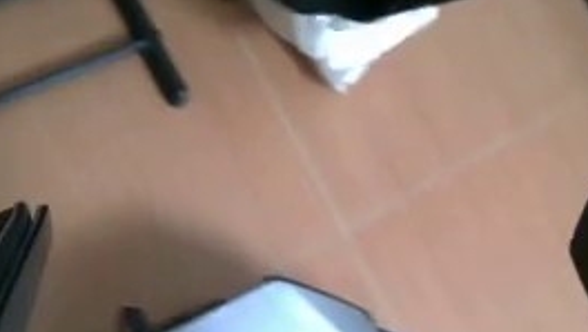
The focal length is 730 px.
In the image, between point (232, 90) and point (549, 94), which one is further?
point (549, 94)

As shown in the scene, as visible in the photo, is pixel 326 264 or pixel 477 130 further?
pixel 477 130

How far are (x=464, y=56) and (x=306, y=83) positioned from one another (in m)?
0.371

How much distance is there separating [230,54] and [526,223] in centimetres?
68.3

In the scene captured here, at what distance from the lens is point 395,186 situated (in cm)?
142.1

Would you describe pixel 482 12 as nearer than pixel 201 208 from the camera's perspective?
No

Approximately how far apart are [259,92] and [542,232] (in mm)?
646

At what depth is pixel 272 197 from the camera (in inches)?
52.02

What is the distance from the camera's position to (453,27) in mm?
1587

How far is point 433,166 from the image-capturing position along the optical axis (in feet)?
4.808

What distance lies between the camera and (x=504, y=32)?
163.4 cm

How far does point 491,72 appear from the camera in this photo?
5.209ft

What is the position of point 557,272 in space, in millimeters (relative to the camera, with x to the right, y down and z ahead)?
(538, 219, 1498)

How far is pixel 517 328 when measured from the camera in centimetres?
142.1

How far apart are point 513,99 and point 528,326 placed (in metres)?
0.479

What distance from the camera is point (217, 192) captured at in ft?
4.217

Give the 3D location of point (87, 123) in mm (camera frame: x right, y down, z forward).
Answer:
(-346, -71, 1238)

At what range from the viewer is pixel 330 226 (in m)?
1.343

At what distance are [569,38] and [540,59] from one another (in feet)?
0.337

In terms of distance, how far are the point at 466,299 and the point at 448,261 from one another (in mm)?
80

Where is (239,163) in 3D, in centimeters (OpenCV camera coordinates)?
(-9.6, -0.2, 131.7)
